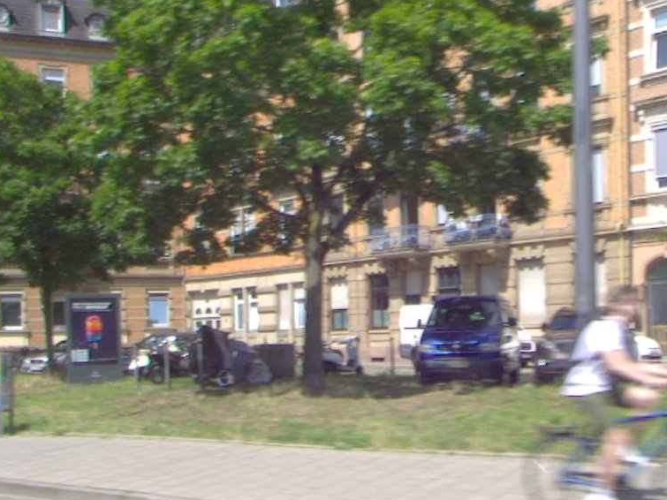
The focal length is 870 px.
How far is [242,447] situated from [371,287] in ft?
88.4

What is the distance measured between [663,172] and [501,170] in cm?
1445

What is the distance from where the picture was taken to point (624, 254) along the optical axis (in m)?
28.8

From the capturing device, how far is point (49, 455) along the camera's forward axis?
11.2 meters

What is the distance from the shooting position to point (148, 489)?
346 inches

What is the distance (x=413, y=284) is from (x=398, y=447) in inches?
1017

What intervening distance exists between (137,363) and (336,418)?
30.9ft

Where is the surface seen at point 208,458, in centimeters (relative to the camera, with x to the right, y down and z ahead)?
(-149, 239, 1030)

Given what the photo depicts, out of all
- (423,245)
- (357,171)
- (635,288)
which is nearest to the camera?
(357,171)

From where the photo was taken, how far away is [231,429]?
40.8 ft

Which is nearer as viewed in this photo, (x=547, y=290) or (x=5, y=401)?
(x=5, y=401)

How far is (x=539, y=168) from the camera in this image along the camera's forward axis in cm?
1570

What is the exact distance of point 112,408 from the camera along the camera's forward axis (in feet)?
55.4

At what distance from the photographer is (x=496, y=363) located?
55.0ft

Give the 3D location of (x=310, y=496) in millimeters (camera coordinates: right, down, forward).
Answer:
(-218, 2244, 8092)

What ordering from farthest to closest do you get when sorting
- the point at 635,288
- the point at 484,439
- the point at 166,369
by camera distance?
the point at 635,288 → the point at 166,369 → the point at 484,439

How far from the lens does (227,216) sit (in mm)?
19156

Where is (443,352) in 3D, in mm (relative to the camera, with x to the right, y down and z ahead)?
(2189, 1943, 17044)

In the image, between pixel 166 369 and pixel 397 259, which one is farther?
pixel 397 259

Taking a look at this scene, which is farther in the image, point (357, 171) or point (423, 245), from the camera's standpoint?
point (423, 245)

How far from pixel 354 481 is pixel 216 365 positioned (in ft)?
38.1

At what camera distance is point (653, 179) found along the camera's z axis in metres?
28.2

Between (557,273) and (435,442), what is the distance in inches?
843
